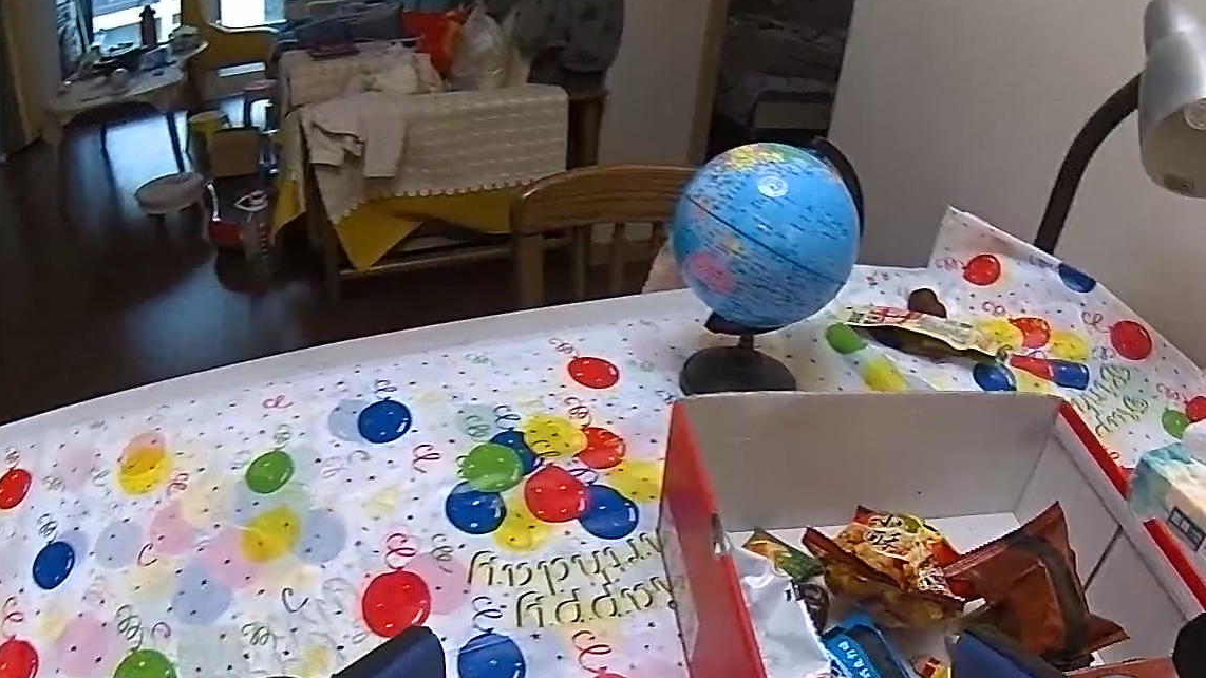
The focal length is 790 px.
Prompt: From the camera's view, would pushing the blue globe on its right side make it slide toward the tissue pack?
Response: No.

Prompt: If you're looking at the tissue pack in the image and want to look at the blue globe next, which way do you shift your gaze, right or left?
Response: Left.

